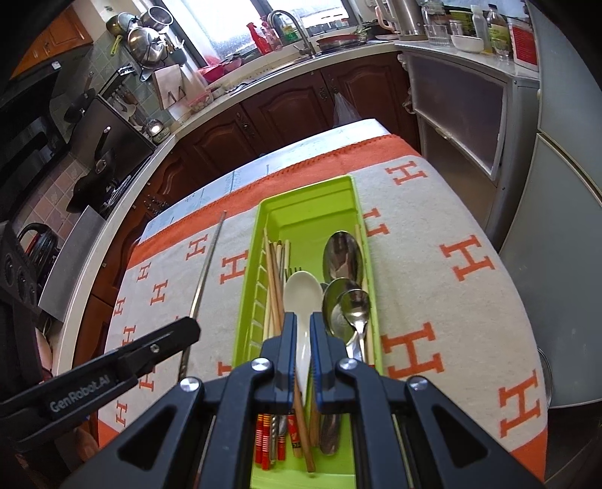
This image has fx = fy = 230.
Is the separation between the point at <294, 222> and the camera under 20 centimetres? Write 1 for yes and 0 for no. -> 0
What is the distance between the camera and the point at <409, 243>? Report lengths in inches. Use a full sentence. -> From the lens, the point at <409, 243> is about 8.6 inches away.
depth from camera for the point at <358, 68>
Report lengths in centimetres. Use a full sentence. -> Looking through the camera, the point at <358, 68> is about 68.8 centimetres away.
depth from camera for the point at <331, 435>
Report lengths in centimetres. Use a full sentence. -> From where the picture was taken, the point at <331, 435> is about 14.3 centimetres away.
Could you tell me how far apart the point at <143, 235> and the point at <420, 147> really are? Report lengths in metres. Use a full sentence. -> The distance of the point at <143, 235> from the point at <420, 147> is about 1.252 metres.
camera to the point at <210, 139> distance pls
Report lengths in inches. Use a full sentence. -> The range from the camera to the point at <210, 139> is 35.8 inches.
